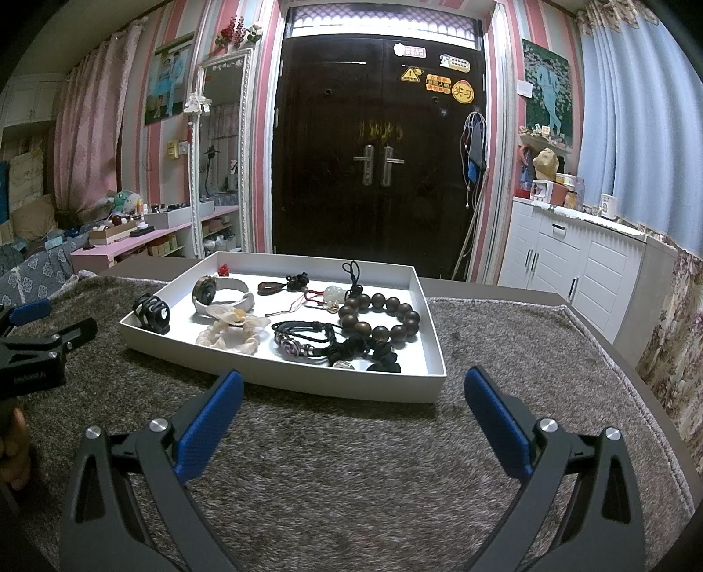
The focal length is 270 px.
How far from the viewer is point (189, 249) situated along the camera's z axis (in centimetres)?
154.5

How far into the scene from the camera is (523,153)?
1.18m

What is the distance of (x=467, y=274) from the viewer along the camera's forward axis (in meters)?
1.84

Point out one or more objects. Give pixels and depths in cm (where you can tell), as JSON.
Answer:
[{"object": "bead bracelet", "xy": [379, 317]}, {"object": "tray", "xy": [352, 386], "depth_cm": 19.9}]

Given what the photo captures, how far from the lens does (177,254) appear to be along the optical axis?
4.967 feet

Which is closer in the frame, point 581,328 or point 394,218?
point 581,328

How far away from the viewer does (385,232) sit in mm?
1794

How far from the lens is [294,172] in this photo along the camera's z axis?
168.3 cm

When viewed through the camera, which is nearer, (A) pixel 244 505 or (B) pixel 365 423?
(A) pixel 244 505

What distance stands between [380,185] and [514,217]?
0.87m

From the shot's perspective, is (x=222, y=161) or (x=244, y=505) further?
(x=222, y=161)

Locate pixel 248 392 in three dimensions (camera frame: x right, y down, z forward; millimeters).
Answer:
(-88, 86, 204)

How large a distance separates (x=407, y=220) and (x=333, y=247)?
0.54 meters

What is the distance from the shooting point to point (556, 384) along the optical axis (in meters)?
0.21

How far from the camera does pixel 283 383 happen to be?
20.4 centimetres

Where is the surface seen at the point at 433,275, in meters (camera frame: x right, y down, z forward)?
(0.586, -0.098, 1.884)

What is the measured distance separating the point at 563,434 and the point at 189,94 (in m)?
2.03

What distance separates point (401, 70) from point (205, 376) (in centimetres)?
195.5
